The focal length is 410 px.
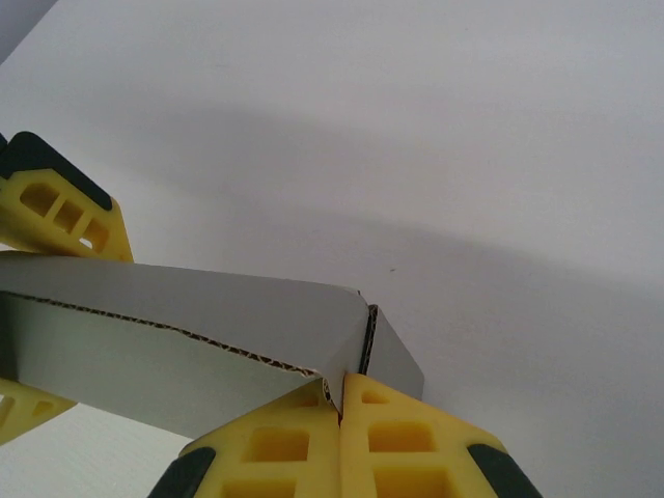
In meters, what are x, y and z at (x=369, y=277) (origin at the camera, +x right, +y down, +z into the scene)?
(0.019, 0.016, 0.219)

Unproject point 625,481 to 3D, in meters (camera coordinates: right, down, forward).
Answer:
(0.108, 0.087, 0.150)

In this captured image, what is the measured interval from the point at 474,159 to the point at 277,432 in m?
0.202

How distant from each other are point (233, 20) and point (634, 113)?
1.093 feet

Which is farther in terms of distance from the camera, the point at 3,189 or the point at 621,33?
the point at 621,33

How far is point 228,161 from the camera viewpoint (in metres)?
0.293

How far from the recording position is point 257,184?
274mm

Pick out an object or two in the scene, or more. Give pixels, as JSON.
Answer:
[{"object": "box wall", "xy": [208, 322]}]

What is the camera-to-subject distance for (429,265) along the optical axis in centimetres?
21.2

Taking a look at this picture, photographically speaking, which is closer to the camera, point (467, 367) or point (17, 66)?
point (467, 367)

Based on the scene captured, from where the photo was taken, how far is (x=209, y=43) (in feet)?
1.219

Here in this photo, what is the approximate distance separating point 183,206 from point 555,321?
0.788 ft

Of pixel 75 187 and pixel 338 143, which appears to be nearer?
pixel 75 187

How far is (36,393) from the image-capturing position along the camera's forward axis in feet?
0.408

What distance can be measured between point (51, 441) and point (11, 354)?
16.0 centimetres

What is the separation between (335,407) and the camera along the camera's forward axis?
3.04 inches

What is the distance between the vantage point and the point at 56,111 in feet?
1.321

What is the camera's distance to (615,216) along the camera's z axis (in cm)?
19.4
